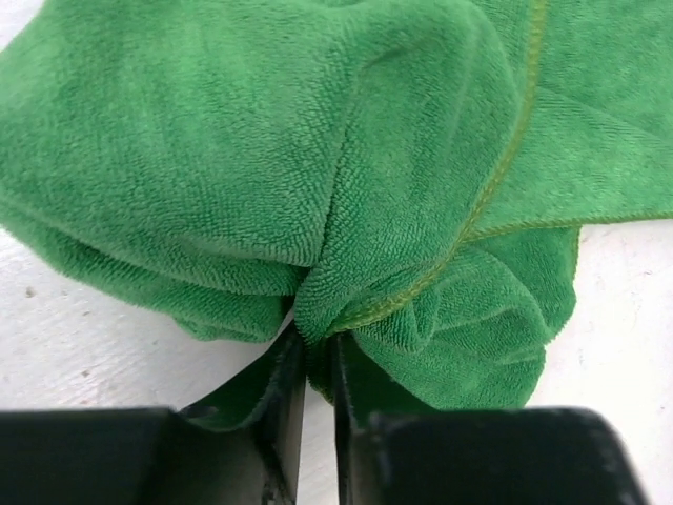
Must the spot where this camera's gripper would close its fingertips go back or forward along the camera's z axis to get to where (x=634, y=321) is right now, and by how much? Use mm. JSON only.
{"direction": "forward", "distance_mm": 56}

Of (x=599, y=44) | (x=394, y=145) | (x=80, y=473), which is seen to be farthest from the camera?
(x=599, y=44)

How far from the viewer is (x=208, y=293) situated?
114 millimetres

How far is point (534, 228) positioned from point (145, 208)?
0.137 meters

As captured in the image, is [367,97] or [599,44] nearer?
[367,97]

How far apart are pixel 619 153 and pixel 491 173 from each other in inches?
2.67

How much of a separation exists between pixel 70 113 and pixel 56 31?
19 mm

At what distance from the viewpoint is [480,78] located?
117 mm

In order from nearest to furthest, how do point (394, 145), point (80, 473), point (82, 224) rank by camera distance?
1. point (80, 473)
2. point (82, 224)
3. point (394, 145)

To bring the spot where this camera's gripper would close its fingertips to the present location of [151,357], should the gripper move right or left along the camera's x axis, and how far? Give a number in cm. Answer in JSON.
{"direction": "left", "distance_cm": 5.7}

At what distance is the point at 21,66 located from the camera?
86 mm

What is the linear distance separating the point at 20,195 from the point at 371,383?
83 mm

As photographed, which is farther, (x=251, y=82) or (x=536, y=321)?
(x=536, y=321)

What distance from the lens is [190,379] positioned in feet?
0.472

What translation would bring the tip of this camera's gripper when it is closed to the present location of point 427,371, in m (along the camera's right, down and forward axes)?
(0.041, 0.021, 0.011)

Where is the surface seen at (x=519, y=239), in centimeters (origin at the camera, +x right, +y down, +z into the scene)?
(6.8, -0.6, 15.8)

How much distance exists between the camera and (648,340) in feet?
0.688

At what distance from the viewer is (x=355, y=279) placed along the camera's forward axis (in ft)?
0.367

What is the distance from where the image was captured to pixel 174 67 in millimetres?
91

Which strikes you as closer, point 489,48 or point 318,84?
point 318,84

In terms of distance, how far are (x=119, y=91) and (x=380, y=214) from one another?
67 mm

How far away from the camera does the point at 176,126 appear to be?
3.52 inches

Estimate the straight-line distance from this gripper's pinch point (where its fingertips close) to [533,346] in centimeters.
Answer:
8.4

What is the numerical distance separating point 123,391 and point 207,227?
0.082 metres

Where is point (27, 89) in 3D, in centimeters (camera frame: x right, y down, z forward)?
(-6.6, -3.4, 8.4)

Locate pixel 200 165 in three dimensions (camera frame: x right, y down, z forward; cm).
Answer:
(-3.2, -2.0, 9.0)

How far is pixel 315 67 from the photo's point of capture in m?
0.092
